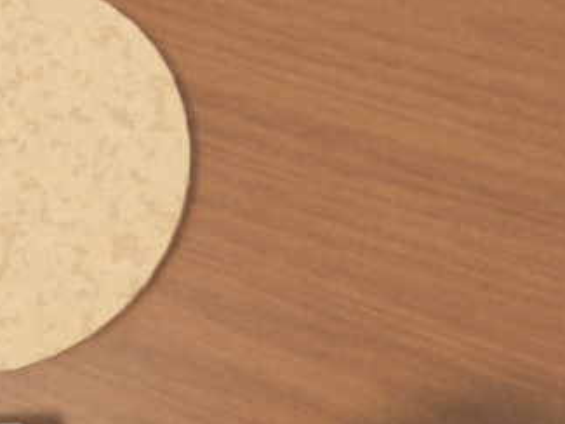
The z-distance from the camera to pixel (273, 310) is 17.4 centimetres.
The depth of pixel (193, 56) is 18.9 centimetres.
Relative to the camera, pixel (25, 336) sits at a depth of 16.6 centimetres.
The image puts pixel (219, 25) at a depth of 19.1 centimetres.
